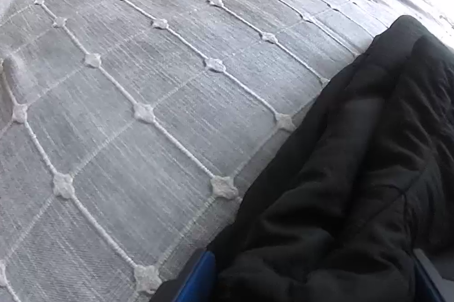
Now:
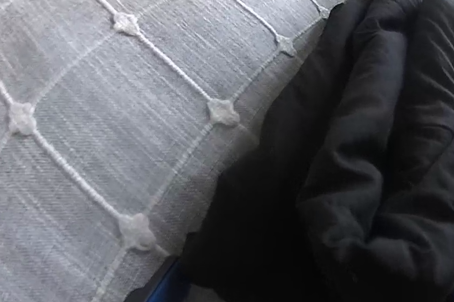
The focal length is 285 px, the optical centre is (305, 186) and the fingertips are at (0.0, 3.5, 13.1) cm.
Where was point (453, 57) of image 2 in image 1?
[425, 113]
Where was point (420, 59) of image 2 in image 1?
[386, 122]
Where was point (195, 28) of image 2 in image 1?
[202, 114]
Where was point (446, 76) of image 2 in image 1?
[407, 136]
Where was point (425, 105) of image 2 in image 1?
[382, 169]
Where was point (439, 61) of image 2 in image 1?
[403, 121]
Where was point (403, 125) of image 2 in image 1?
[358, 190]
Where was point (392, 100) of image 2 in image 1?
[347, 169]
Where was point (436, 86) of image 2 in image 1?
[394, 148]
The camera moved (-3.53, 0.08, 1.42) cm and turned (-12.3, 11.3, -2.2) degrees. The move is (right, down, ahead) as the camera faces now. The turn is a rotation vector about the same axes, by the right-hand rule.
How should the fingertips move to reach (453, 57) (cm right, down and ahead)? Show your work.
Same point in image 1: (425, 113)
Lens distortion: too large to triangulate
Depth: about 13.3 cm
Right of the camera: about 8.4 cm
Down from the camera: about -7.3 cm
Offset = (right, down, depth) - fingertips = (8.4, -7.3, 13.3) - (0.0, 3.5, 13.1) = (8.4, -10.8, 0.2) cm
If I closed now, would that point be between the fingertips? no
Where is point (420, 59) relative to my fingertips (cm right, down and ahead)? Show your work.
Same point in image 1: (386, 122)
Lens distortion: too large to triangulate
Depth: about 13.1 cm
Right of the camera: about 6.1 cm
Down from the camera: about -6.7 cm
Offset = (right, down, depth) - fingertips = (6.1, -6.7, 13.1) - (0.0, 3.5, 13.1) = (6.1, -10.2, 0.0) cm
If I closed now, would that point be between the fingertips? no
